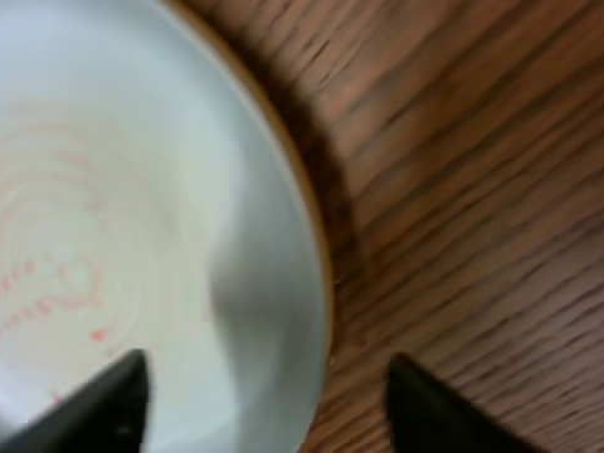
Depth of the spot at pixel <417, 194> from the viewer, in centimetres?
10.9 centimetres
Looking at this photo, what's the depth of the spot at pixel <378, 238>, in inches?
4.5 inches
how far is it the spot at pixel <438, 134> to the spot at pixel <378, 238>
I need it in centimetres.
3.1 centimetres
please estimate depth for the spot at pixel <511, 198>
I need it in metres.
0.106 metres
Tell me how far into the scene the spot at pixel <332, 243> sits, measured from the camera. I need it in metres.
0.118 metres
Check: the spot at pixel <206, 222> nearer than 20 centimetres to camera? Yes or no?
yes
